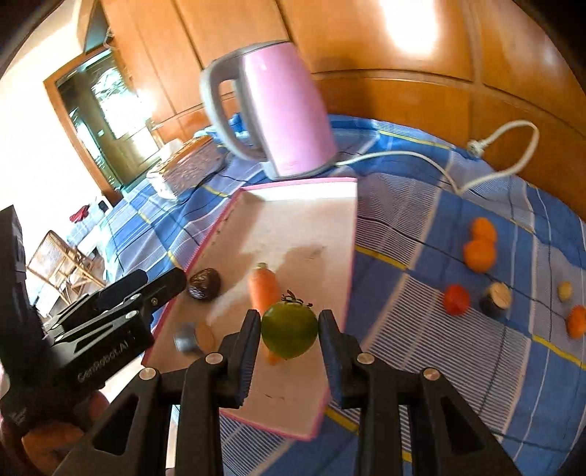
Input: the spot at pixel x=288, y=368 further than 9 cm from cam
Output: Yes.
Input: What depth would a depth sensor at the camera report for the spot at pixel x=265, y=223? Answer in cm. Leave out the unit.
Output: 31.5
Input: Which is the closer of the two, the spot at pixel x=343, y=416 or the spot at pixel x=138, y=314?
Output: spot at pixel x=138, y=314
Input: closest to cam between the spot at pixel x=376, y=153 and the spot at pixel x=273, y=118?
Output: spot at pixel x=273, y=118
Input: Does the spot at pixel x=281, y=245 sit beyond the 40 cm mark from the camera?
Output: No.
Input: In the actual world, the spot at pixel x=265, y=223 is how far from the spot at pixel x=343, y=416? Answer in cm. Leave out the unit.
Output: 25.6
Input: distance from the spot at pixel x=376, y=153 to the spot at pixel x=273, y=118? Answer in cm. Leave out the unit.
Output: 19.1
